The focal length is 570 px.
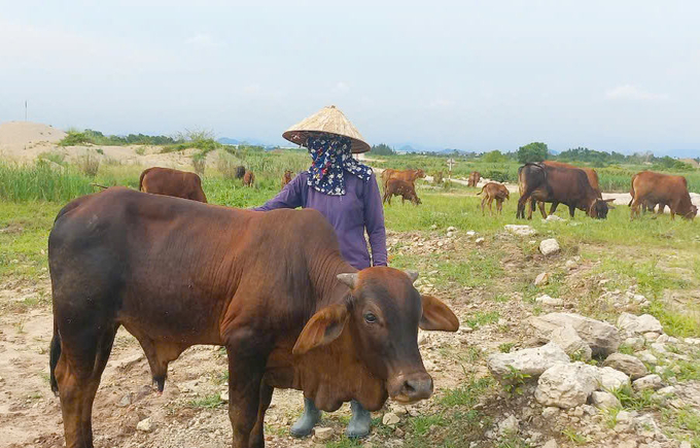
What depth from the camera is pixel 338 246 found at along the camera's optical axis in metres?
3.39

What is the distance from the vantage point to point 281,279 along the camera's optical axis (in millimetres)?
3168

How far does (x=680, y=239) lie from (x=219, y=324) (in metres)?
9.25

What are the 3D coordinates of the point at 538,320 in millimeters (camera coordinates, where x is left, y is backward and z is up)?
(-1628, -4938, -834)

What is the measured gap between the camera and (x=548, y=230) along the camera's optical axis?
955cm

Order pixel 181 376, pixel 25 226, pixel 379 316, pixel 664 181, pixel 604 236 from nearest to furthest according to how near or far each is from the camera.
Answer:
pixel 379 316
pixel 181 376
pixel 604 236
pixel 25 226
pixel 664 181

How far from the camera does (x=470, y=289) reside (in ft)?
23.8

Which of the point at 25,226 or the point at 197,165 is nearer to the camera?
the point at 25,226

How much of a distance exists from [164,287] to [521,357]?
239 cm

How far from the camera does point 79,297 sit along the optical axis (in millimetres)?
3316

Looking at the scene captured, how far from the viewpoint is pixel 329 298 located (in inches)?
123

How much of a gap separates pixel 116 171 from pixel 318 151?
1893 cm

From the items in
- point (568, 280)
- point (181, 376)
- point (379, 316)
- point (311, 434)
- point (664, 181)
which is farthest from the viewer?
point (664, 181)

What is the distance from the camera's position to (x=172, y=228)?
11.3 feet

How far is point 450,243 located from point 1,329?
6.49 metres

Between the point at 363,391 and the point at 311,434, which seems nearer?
the point at 363,391

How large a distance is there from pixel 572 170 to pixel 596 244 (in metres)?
6.98

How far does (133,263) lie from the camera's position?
3352mm

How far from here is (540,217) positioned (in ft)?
51.4

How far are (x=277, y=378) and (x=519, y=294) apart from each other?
4.41m

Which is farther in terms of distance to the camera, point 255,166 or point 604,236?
point 255,166

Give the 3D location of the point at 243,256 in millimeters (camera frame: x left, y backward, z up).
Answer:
(611, -3283, -189)

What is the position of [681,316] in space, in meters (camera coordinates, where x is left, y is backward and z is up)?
(-3.14, -5.42, -0.88)
